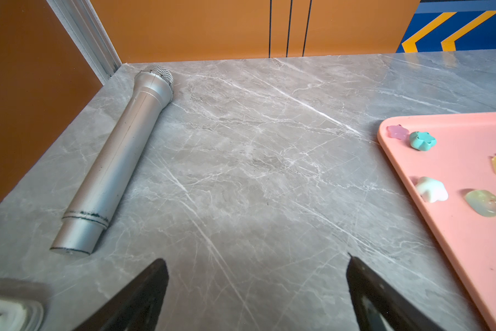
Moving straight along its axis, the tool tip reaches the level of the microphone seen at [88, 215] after 0.051 meters.
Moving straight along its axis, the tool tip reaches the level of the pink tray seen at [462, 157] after 0.119 meters.
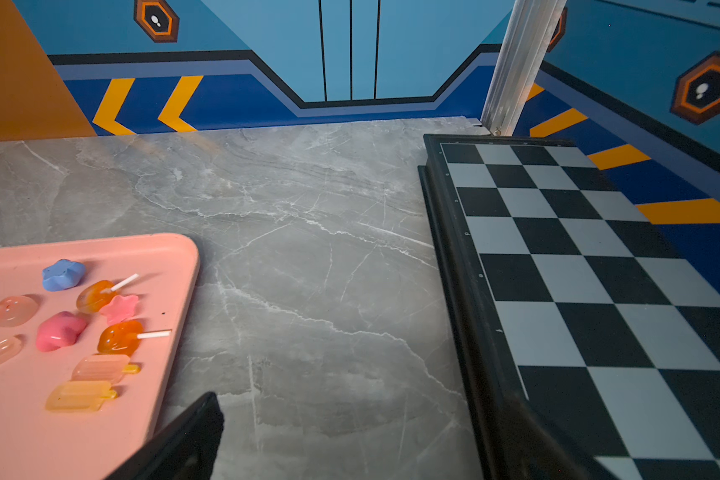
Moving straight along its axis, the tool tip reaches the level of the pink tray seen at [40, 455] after 0.019 meters.
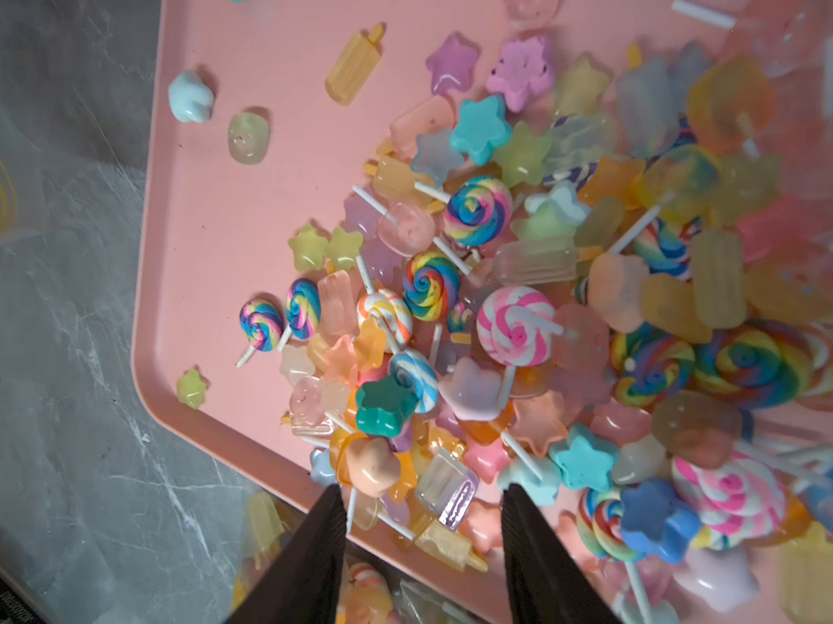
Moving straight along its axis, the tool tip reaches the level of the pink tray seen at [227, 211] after 0.131 meters.
